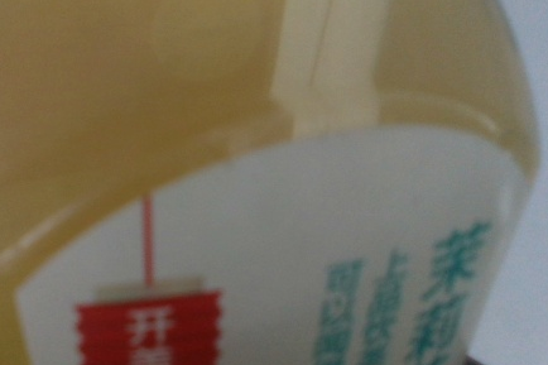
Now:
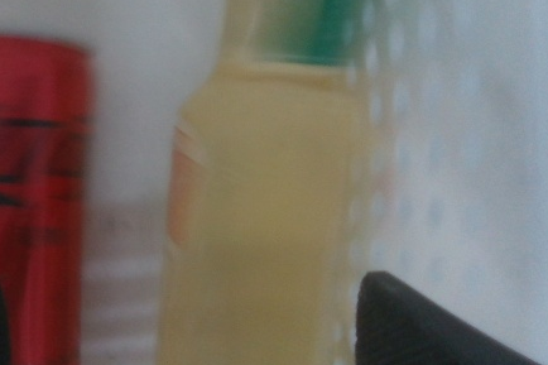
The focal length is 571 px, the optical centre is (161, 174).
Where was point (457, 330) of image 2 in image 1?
on the gripper
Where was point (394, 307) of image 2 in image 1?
on the gripper
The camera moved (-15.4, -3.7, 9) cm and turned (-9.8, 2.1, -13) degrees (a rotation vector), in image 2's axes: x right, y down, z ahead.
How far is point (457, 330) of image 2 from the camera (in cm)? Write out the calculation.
In image 1: it moves with the camera, so can't triangulate
Depth by eye ≈ 9.2 cm
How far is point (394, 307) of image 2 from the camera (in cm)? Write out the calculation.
In image 1: it moves with the camera, so can't triangulate
Depth by eye ≈ 10.1 cm
